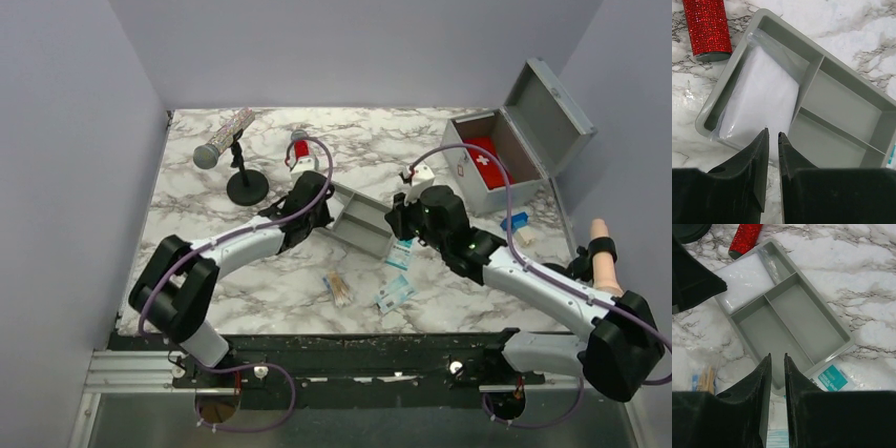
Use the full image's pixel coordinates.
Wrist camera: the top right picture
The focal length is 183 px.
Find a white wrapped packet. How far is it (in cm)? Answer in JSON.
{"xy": [759, 102], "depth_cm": 18.0}
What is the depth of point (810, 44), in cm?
20.4
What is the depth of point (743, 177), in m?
0.06
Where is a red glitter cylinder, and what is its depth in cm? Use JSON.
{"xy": [707, 25], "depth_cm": 17.2}
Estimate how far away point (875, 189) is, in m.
0.03
